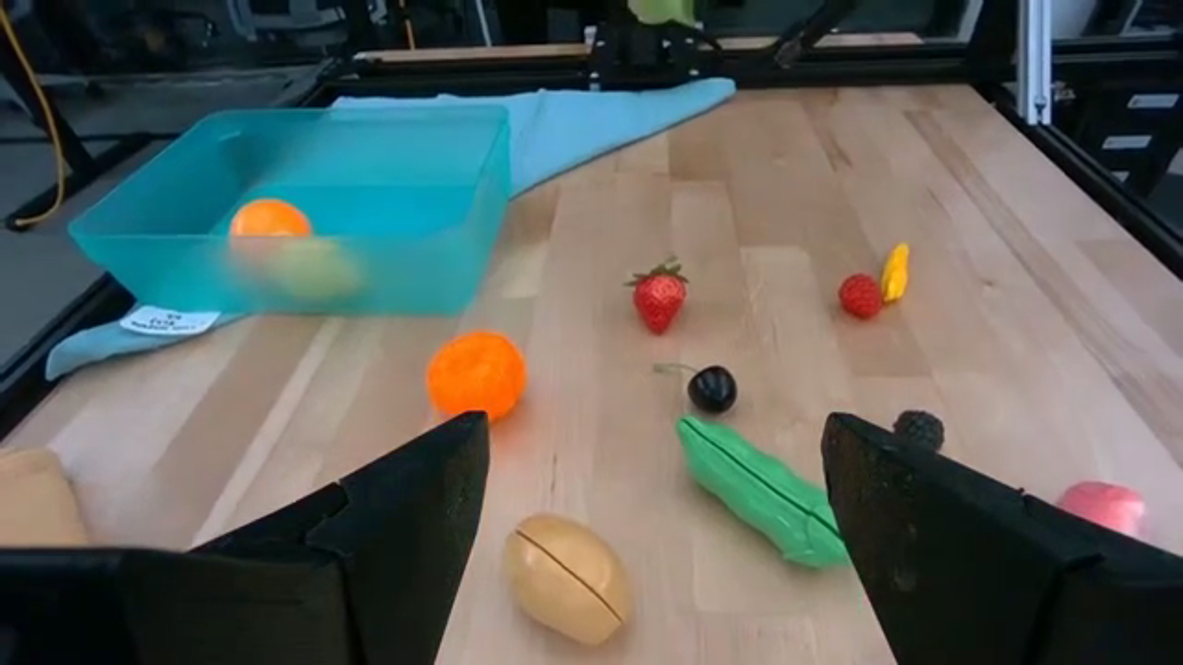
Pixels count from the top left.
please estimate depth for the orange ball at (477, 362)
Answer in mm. 302 mm
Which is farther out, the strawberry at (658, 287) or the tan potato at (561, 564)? the strawberry
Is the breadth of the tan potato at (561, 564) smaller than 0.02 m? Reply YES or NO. NO
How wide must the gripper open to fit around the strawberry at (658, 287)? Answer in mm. 32 mm
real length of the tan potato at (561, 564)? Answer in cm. 5.3 cm
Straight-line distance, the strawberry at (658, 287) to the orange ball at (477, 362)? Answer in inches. 4.7 in
